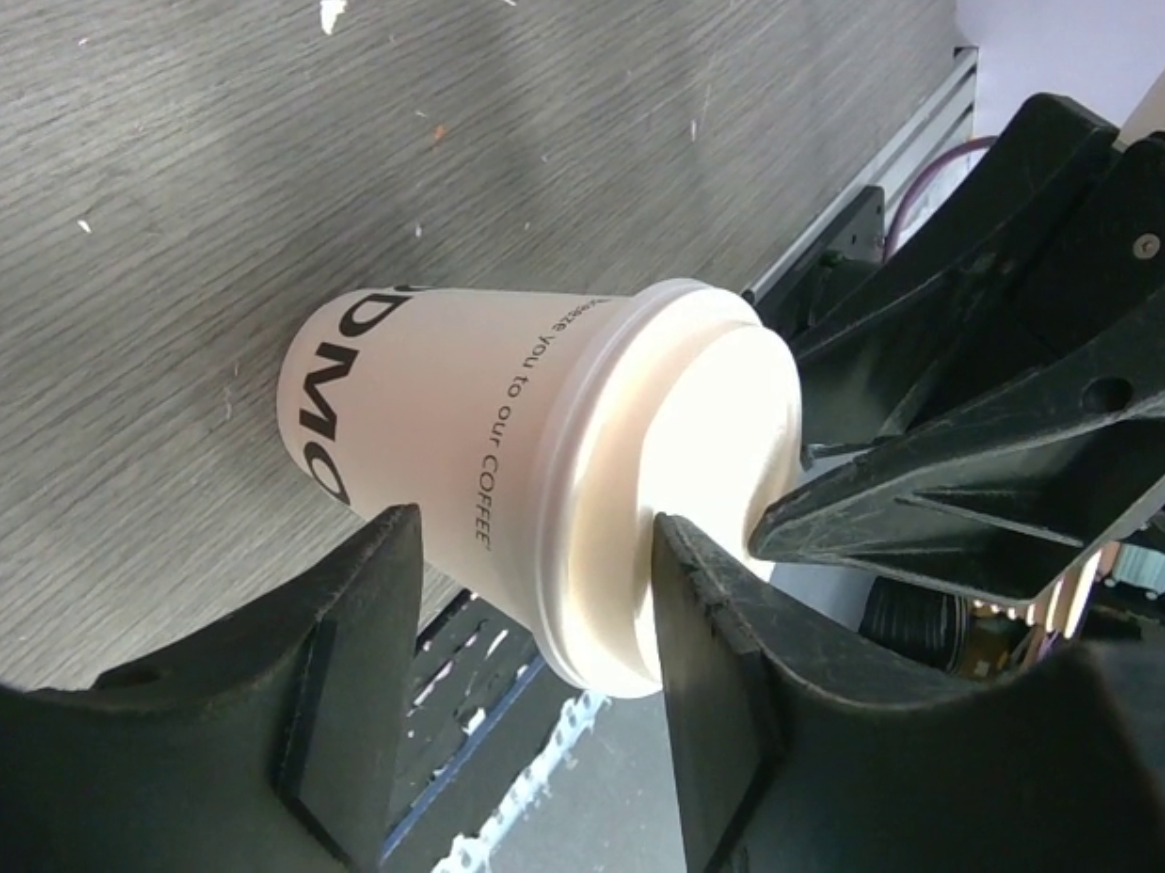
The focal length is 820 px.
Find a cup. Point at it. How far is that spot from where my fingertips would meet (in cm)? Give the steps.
Where the fingertips would meet: pixel (532, 524), depth ≈ 14.9 cm
Cup: pixel (548, 412), depth ≈ 14.6 cm
Ahead = object depth - fingertip depth = 14.6 - 14.9 = -0.3 cm
Right of the fingertips ≈ 0.3 cm
Down from the fingertips ≈ -2.0 cm
Straight-line distance = √(ahead² + right² + down²) = √((-0.3)² + 0.3² + (-2.0)²) = 2.0 cm
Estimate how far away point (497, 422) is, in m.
0.15
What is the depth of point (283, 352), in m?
0.22
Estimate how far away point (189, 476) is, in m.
0.21
